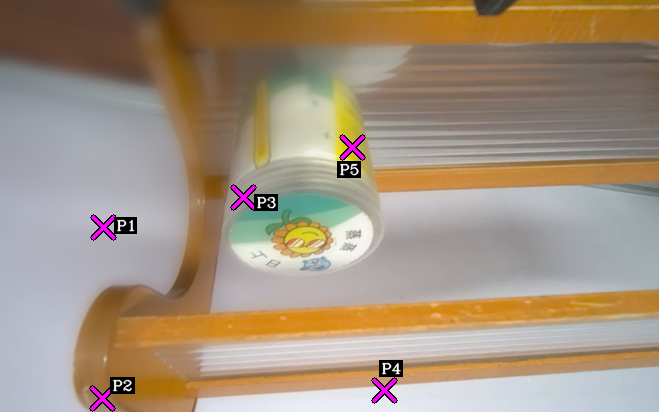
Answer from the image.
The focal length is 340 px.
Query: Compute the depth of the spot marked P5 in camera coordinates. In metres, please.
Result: Approximately 0.167 m.
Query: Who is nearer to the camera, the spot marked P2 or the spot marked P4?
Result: That's the spot marked P2.
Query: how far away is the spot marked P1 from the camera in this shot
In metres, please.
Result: I'd say 0.312 m.
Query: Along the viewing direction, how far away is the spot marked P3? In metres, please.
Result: 0.159 m or so.
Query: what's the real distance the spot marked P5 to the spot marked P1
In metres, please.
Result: Roughly 0.264 m in a straight line.
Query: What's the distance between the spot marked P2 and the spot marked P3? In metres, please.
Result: Approximately 0.087 m.
